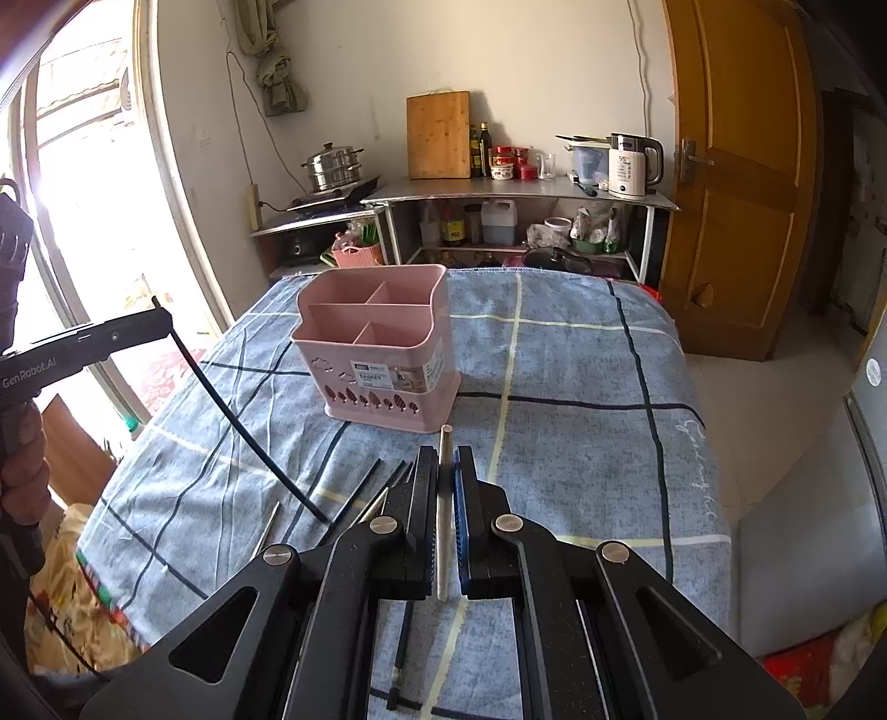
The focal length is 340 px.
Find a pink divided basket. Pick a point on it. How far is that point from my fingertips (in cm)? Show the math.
Where the fingertips would meet: at (444, 466), depth ≈ 12.9 cm
Pink divided basket: at (383, 383), depth ≈ 32.1 cm
Ahead = object depth - fingertip depth = 32.1 - 12.9 = 19.2 cm
Right of the fingertips ≈ -5.6 cm
Down from the fingertips ≈ -2.6 cm
Distance = √(ahead² + right² + down²) = √(19.2² + (-5.6)² + (-2.6)²) = 20.2 cm
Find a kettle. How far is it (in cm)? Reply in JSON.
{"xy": [630, 161], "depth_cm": 85.7}
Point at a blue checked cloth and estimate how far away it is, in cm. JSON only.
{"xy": [559, 356], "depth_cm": 40.1}
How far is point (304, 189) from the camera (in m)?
1.64
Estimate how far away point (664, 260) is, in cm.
113.5
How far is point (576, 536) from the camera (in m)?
0.24
